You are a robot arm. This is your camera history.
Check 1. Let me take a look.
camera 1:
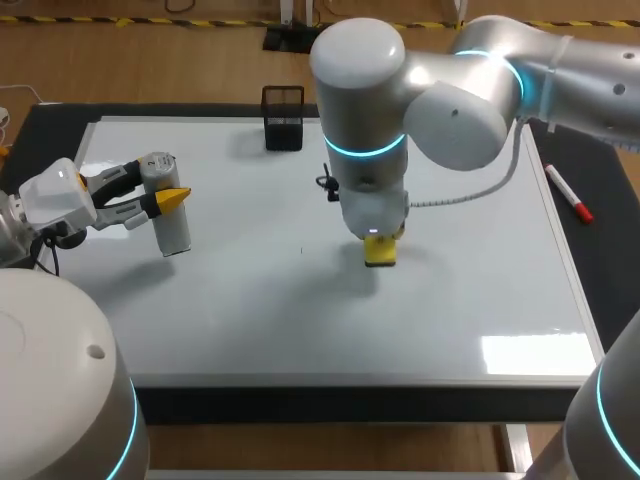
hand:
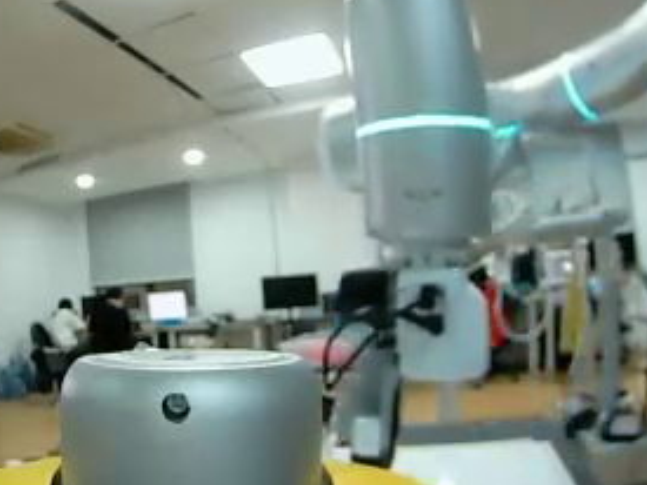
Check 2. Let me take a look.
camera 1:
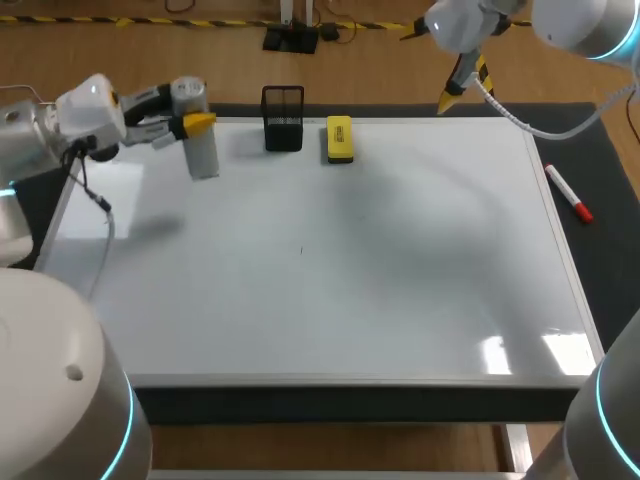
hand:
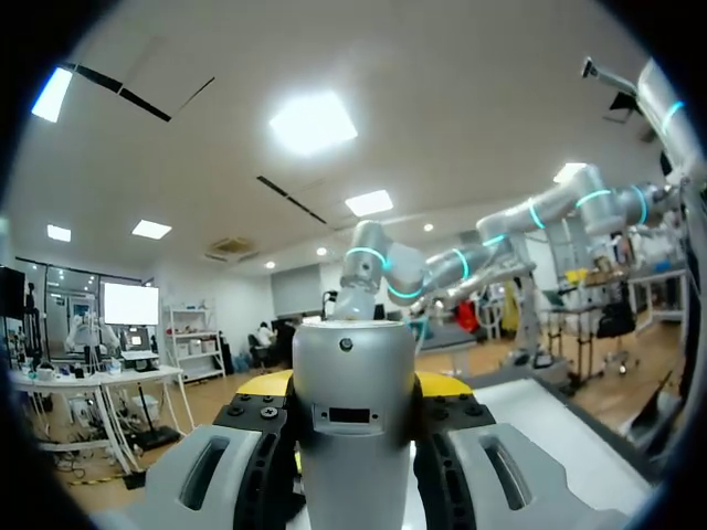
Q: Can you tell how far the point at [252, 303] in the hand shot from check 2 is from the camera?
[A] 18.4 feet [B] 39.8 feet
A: A
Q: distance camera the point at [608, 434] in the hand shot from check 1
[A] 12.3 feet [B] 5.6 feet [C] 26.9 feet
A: B
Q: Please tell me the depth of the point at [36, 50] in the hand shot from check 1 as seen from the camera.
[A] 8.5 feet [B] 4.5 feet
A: A
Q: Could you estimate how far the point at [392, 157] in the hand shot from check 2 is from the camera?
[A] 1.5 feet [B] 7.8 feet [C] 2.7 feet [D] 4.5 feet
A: B
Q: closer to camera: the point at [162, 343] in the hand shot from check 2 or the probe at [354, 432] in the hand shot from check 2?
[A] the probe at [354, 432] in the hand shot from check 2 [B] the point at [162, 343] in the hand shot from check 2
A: A
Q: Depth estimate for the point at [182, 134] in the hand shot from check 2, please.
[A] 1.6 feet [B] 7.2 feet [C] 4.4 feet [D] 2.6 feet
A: C
